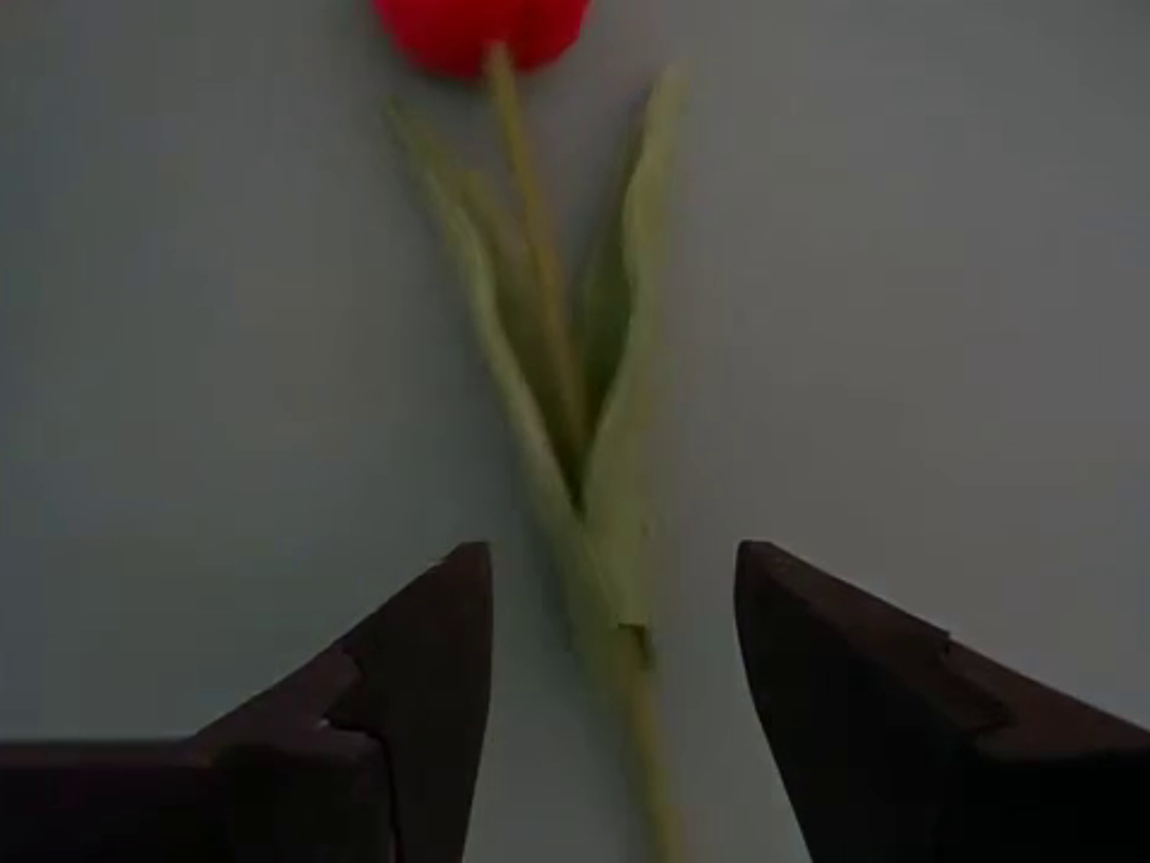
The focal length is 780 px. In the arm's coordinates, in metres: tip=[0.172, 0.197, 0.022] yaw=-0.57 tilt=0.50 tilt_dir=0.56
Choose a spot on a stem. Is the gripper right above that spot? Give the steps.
Stem: at (571, 430)
Where the gripper would land: (549, 559)
Offset right in the picture ~ 0.004 m
Offset up in the picture ~ 0.025 m
Picture right, in the arm's axes = (cos(yaw), sin(yaw)) = (cos(-0.57), sin(-0.57)) = (0.842, -0.540)
Picture up, in the arm's axes = (-sin(yaw), cos(yaw)) = (0.540, 0.842)
Move = offset right * picture right + offset up * picture up = 0.004 * (0.842, -0.540) + 0.025 * (0.540, 0.842) = (0.017, 0.019) m
Target = tip + move = (0.172, 0.197) + (0.017, 0.019) = (0.189, 0.216) m
Distance to move = sqrt(0.017**2 + 0.019**2) = 0.025 m
Lined up (within 0.02 m)? 0.025 >= 0.02, so no
